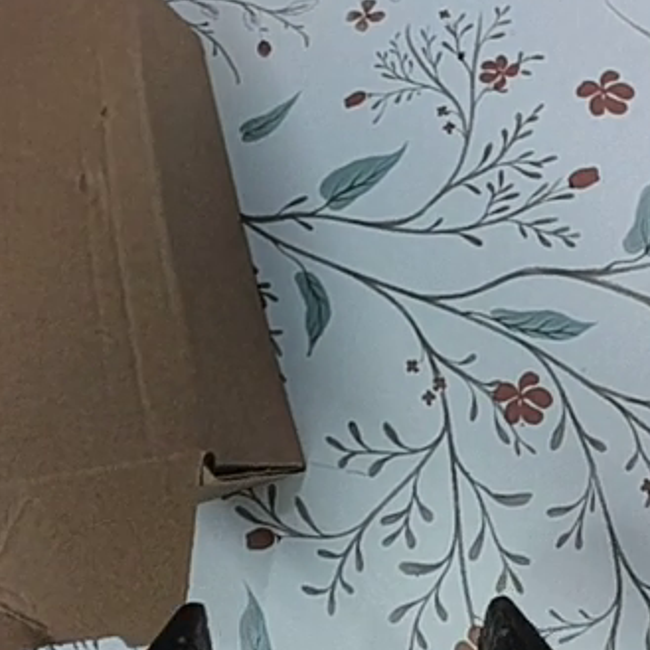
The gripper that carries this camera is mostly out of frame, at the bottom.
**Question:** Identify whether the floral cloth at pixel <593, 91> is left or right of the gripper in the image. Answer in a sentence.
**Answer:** With respect to the fingers, the floral cloth at pixel <593, 91> is located on the right.

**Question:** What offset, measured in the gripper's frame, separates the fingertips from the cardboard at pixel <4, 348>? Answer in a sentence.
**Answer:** The end effector reaches the cardboard at pixel <4, 348> with its fingertips after moving 86mm left, 5mm up and 75mm forward.

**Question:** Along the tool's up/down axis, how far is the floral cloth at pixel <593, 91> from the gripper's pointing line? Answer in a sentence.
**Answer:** The up/down offset of the floral cloth at pixel <593, 91> from the tool axis, in the tool frame, is 60mm up.

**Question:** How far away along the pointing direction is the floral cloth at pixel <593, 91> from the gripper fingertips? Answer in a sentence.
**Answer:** Moving straight along its axis, the tool tip reaches the level of the floral cloth at pixel <593, 91> after 136mm.

